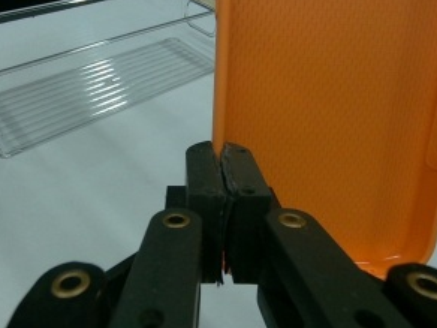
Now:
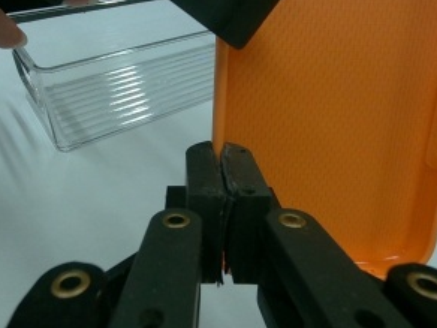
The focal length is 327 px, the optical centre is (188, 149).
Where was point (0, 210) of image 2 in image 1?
out of view
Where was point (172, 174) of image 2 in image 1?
[114, 172]
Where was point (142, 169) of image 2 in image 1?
[84, 170]
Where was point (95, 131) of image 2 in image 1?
[37, 135]
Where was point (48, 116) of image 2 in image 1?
out of view
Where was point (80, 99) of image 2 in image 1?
[23, 104]
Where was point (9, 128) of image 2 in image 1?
out of view
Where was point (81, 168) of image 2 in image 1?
[22, 173]
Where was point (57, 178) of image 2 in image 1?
out of view
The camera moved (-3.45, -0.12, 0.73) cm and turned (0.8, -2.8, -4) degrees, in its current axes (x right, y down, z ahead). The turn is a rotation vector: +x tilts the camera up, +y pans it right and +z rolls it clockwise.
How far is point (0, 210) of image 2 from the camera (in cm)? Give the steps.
Same point in image 1: out of view, so can't triangulate
Depth by eye ≈ 21.1 cm
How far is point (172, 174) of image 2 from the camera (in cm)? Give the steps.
Same point in image 1: (114, 172)
Lens distortion: small
Without the rotation = (114, 172) rotated by (-0.8, 2.8, 4) degrees = (129, 172)
Parallax in x = 129 - 172 = -43 px
Pixels from centre = 129 - 188 = -59 px
Depth = (focal length × move right - pixels from centre × move ahead) / parallax = (327 × (-3.45) - (-59) × 0.73) / (-43) = (-1128.15 - (-43.07)) / (-43) = -1085.08 / (-43) = 25.2 cm
